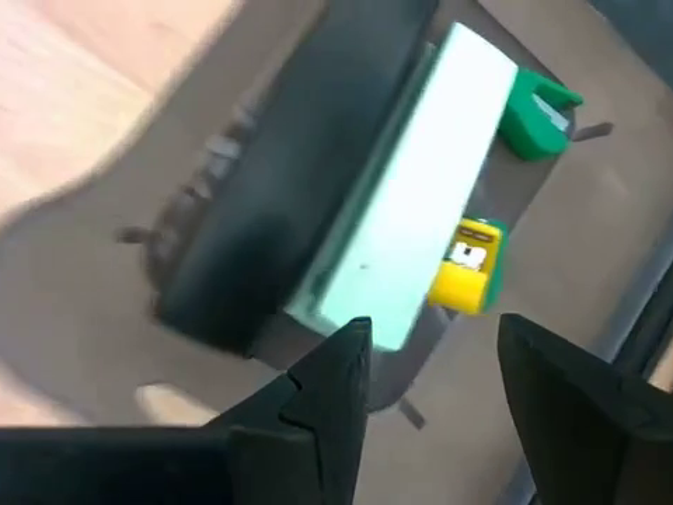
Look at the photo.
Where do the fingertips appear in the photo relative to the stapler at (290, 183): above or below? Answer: Below.
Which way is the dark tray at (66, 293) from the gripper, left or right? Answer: Left.
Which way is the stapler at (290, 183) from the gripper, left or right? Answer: Left.
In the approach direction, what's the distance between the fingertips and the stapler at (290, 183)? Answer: 2.4 centimeters.
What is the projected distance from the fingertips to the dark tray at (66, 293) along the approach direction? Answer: 4.7 centimeters.
